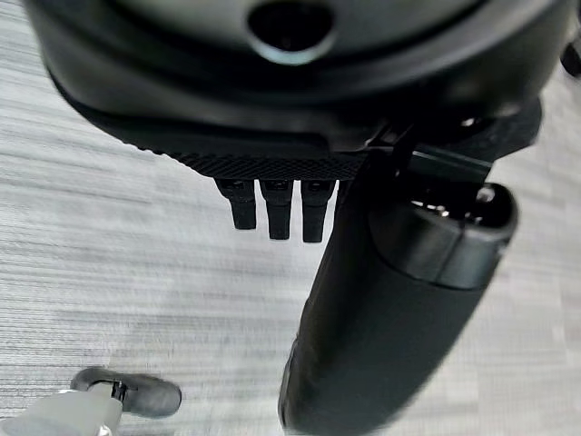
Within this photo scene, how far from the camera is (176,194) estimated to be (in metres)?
0.55

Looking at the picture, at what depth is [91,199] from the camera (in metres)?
0.50

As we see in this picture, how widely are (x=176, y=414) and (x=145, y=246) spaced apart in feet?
1.05

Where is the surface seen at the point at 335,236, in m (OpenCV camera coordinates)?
(0.008, 0.002, 0.070)

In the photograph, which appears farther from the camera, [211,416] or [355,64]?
[211,416]

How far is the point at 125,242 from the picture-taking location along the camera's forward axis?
514 mm

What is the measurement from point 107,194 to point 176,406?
1.347 feet

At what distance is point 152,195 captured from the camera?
536 millimetres

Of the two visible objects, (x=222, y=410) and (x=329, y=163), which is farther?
(x=222, y=410)

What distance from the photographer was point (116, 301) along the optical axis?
500 mm

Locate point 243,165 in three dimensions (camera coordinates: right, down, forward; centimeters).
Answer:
(-1.7, -1.7, 7.7)

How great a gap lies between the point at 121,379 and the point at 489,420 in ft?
3.25

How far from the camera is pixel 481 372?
0.82 metres

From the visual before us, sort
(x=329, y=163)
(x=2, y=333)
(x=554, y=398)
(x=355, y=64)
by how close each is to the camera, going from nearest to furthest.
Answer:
1. (x=355, y=64)
2. (x=329, y=163)
3. (x=2, y=333)
4. (x=554, y=398)

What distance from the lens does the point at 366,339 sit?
0.221 feet

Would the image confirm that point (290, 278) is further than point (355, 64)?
Yes

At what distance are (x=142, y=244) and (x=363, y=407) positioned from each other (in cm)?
54.6

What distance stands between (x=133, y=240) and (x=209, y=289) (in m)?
0.17

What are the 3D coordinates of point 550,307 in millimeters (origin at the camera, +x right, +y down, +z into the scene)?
(922, 294, 1021)

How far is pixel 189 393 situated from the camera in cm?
52.5

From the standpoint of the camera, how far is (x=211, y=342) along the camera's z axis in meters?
0.55

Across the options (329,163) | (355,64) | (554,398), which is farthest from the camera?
(554,398)

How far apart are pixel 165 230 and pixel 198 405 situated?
34.3 cm
